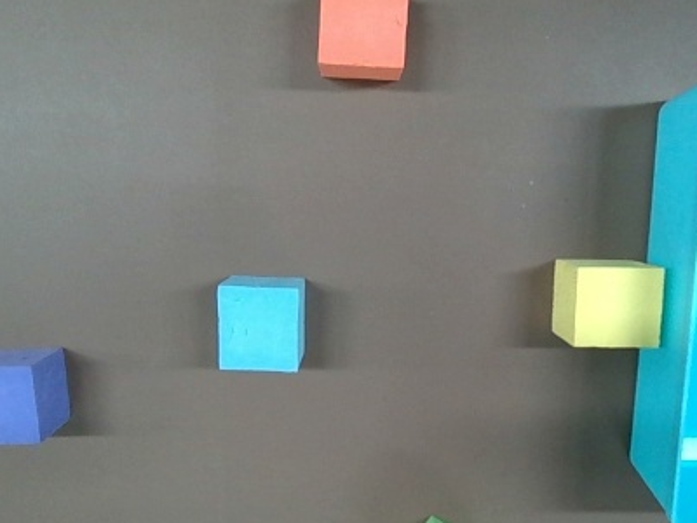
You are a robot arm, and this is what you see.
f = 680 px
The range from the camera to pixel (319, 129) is 53 cm.
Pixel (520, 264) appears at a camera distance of 54 cm.
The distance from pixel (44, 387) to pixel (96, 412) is 6 cm.
